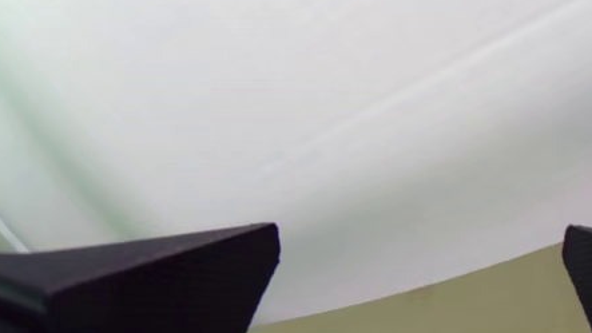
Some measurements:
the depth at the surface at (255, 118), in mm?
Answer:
Roughly 565 mm from the viewpoint.
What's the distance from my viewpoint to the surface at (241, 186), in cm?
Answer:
Looks like 64.4 cm.
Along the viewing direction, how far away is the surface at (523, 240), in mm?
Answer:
499 mm.
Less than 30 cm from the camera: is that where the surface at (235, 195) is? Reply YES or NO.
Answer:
NO
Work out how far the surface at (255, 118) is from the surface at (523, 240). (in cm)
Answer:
That's roughly 35.8 cm.
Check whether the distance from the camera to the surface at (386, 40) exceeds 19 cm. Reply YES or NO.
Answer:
YES
